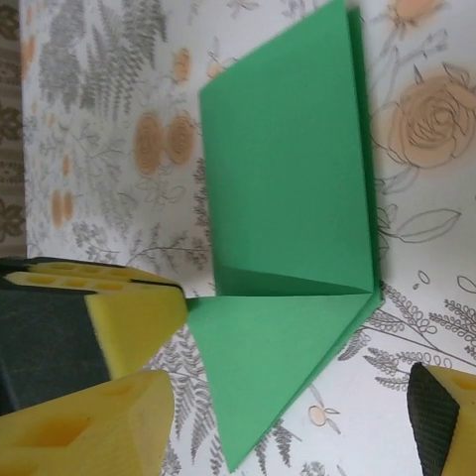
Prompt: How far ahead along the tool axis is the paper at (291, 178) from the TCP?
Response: About 7.7 centimetres.

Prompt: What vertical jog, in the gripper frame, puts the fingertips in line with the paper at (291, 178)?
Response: 2.9 centimetres up.

